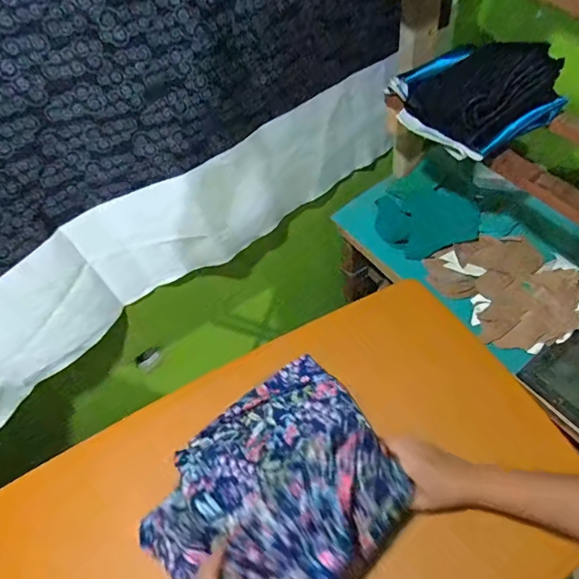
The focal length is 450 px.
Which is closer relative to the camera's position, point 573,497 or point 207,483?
point 573,497

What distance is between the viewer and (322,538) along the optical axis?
45.3 centimetres

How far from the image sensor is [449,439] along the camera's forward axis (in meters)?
0.74

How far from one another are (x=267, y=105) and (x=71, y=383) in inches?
27.85

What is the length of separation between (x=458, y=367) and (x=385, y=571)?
0.33m

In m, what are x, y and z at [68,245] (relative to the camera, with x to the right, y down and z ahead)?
(-0.364, -0.069, 0.793)

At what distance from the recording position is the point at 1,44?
0.56 metres

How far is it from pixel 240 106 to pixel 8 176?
35.1cm

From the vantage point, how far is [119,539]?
0.67 metres

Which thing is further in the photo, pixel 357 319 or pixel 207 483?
pixel 357 319

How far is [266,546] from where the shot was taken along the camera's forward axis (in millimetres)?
460

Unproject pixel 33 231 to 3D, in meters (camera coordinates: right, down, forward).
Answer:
(-0.375, -0.082, 0.710)

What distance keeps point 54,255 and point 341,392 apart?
519mm

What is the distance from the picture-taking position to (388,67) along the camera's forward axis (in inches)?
37.02

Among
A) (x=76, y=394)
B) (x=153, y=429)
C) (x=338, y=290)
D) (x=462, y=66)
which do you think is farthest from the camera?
(x=338, y=290)

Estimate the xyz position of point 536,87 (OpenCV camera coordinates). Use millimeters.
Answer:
(376, -305, 683)

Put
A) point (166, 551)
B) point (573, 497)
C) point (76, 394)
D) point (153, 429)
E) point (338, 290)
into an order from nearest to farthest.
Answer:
1. point (573, 497)
2. point (166, 551)
3. point (153, 429)
4. point (76, 394)
5. point (338, 290)

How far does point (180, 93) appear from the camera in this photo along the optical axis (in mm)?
698

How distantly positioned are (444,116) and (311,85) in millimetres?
249

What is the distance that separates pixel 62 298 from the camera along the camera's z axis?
825 mm

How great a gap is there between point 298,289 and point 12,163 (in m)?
0.70

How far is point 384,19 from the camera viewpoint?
0.82 meters

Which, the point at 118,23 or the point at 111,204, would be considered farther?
the point at 111,204
